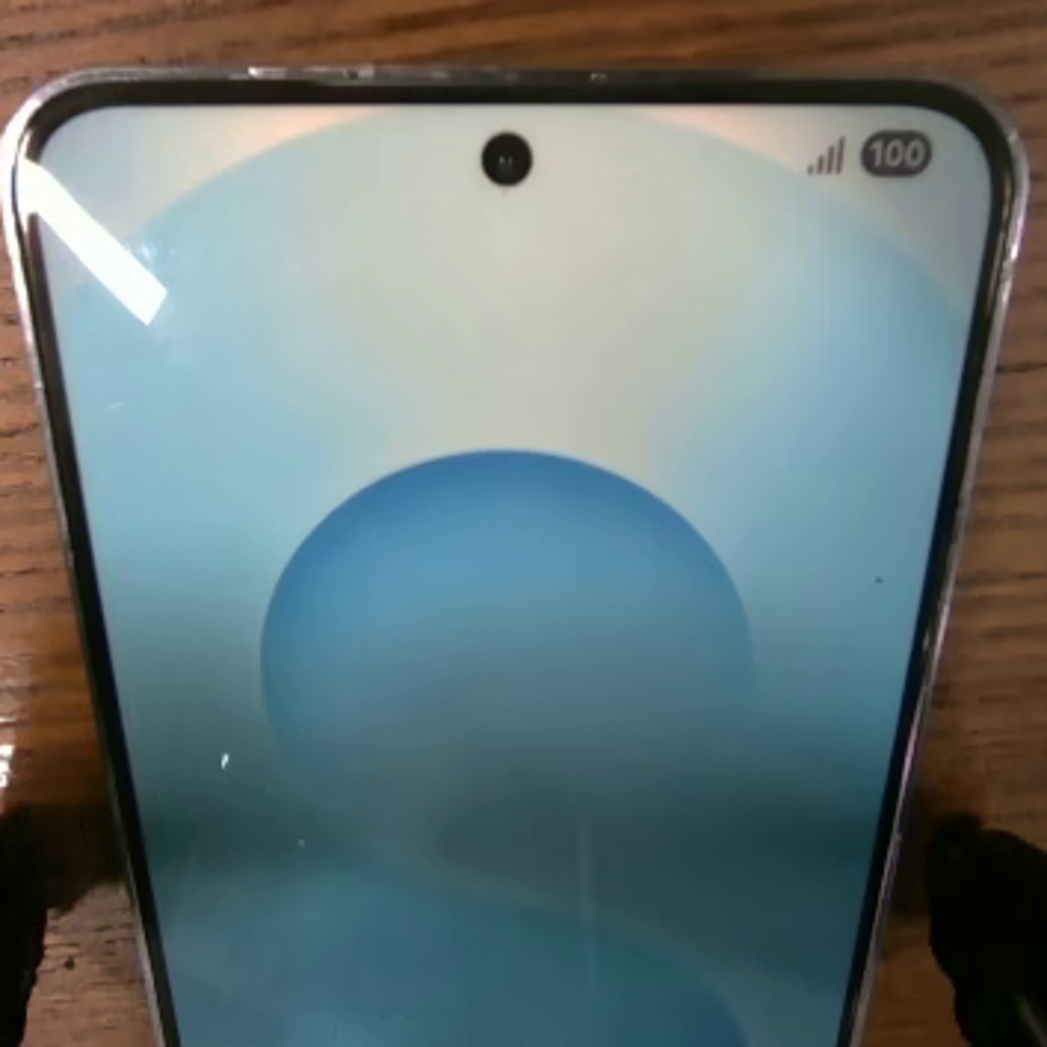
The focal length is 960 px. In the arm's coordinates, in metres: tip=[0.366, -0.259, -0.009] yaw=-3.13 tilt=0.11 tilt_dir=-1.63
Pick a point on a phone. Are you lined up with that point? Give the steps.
Phone: at (516, 341)
Where the gripper would land: (497, 874)
Error right in the image ≈ 0.002 m
Error up in the image ≈ 0.053 m
Image right, in the arm's axes = (cos(yaw), sin(yaw)) = (cos(-3.13), sin(-3.13)) = (-1.000, -0.012)
Image up, in the arm's axes = (-sin(yaw), cos(yaw)) = (0.012, -1.000)
Move = error right × image right + error up × image up = 0.002 × (-1.000, -0.012) + 0.053 × (0.012, -1.000) = (-0.001, -0.053) m
Goal = tip + move = (0.366, -0.259) + (-0.001, -0.053) = (0.365, -0.312) m
Distance to move = √((-0.001)² + (-0.053)²) = 0.053 m
Lined up (within 0.02 m)? 0.053 ≥ 0.02, so no
